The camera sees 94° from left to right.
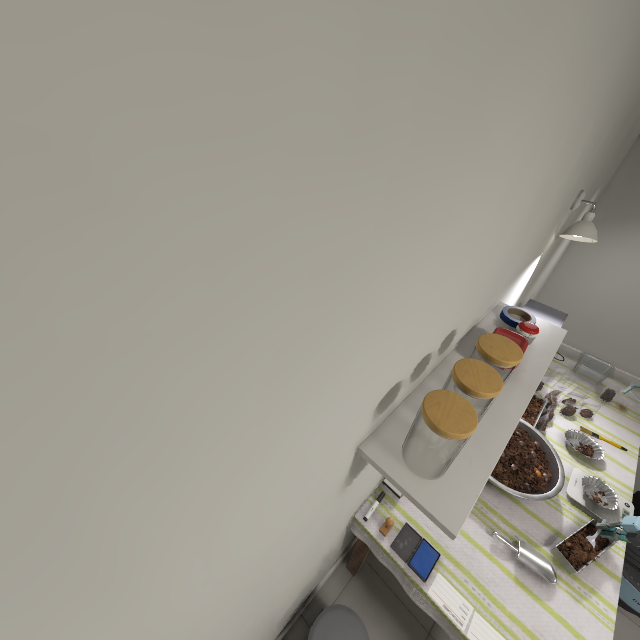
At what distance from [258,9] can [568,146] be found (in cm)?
91.9

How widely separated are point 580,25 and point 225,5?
22.42 inches

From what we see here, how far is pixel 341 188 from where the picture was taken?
234 mm

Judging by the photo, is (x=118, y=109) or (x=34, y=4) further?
(x=118, y=109)

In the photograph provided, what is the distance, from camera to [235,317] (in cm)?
22.1

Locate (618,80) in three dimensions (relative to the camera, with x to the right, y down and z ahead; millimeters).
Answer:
(775, -622, 775)

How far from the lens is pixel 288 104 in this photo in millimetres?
170

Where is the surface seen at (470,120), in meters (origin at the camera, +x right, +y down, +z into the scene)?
(0.165, -0.219, 0.327)

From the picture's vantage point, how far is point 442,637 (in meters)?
1.454

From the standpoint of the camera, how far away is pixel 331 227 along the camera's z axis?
24.9cm

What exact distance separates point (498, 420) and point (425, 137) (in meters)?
0.731

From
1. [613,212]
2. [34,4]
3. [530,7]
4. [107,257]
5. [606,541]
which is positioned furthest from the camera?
[613,212]

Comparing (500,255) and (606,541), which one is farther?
(606,541)

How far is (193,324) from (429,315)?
48.9cm

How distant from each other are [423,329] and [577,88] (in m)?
0.524

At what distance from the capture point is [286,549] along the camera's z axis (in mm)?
682

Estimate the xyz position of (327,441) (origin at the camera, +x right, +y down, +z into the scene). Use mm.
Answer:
(13, 209, 514)

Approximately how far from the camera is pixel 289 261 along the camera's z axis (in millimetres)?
233

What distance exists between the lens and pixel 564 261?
283.3 cm

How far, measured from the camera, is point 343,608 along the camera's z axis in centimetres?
124.3

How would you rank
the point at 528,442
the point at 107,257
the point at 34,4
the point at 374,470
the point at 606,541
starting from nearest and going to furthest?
the point at 34,4, the point at 107,257, the point at 374,470, the point at 606,541, the point at 528,442

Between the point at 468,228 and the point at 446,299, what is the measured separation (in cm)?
16.3

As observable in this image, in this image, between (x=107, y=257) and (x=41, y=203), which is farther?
(x=107, y=257)
